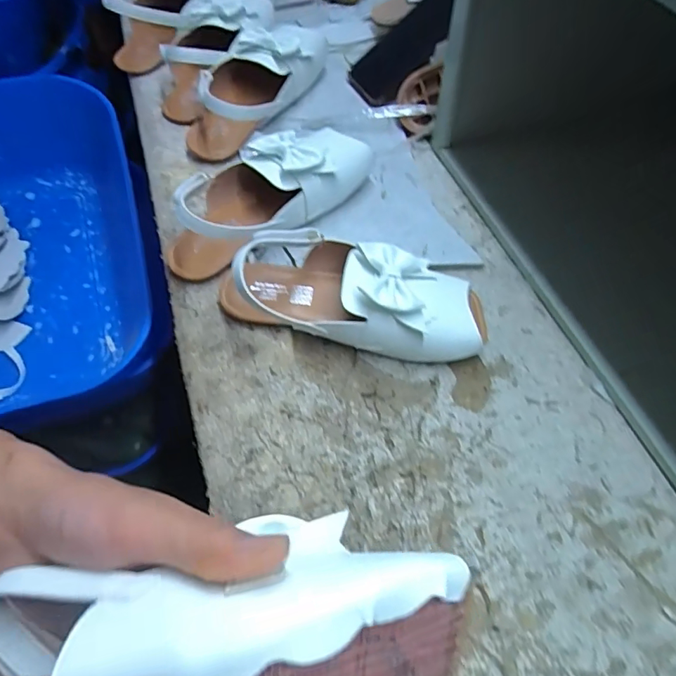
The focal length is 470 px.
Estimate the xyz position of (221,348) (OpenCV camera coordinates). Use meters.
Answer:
(-0.096, 0.008, 0.388)

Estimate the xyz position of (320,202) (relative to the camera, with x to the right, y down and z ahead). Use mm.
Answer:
(-16, -125, 437)

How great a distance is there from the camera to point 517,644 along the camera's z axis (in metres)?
0.281

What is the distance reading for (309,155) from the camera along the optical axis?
407mm

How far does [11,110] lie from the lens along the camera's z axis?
823 mm

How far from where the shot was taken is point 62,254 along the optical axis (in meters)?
0.864

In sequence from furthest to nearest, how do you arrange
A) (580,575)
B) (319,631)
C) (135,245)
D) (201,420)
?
(135,245)
(201,420)
(580,575)
(319,631)

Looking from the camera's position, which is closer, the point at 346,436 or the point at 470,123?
the point at 346,436

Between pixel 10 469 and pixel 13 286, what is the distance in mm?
712

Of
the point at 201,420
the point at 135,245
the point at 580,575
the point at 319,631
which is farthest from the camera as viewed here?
the point at 135,245

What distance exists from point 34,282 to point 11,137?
0.266 m

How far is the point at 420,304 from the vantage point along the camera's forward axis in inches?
13.67

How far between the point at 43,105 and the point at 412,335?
0.839m

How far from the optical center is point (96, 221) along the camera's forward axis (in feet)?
2.906

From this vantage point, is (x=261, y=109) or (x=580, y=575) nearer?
(x=580, y=575)

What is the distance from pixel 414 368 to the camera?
37.9 centimetres

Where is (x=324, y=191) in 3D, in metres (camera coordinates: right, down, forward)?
(-0.012, -0.134, 0.433)

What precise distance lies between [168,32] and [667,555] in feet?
2.322

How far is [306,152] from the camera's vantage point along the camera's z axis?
0.412m

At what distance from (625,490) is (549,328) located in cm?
13.3

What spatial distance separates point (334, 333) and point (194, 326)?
124 mm

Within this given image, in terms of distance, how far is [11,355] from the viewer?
2.559 feet

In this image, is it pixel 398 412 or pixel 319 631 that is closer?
pixel 319 631
